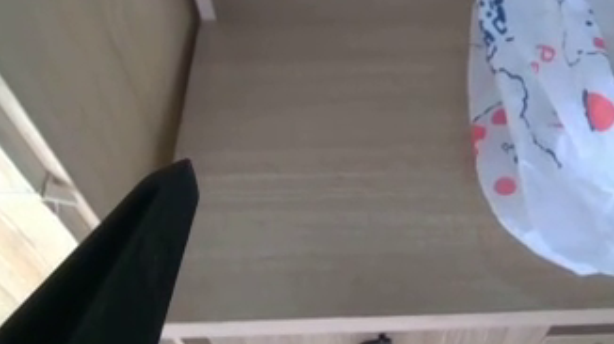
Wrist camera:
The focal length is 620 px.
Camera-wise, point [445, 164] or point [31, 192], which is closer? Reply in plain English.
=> Between point [445, 164] and point [31, 192], the one that comes first in depth is point [31, 192].
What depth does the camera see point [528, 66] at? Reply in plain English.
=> Point [528, 66] lies at roughly 456 mm from the camera.
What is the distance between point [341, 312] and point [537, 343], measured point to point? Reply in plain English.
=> Point [341, 312] and point [537, 343] sit about 203 mm from each other.
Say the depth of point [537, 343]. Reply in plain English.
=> Seen from the camera, point [537, 343] lies at a depth of 537 mm.
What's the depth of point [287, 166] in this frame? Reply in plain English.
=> From where the picture was taken, point [287, 166] is about 536 mm away.
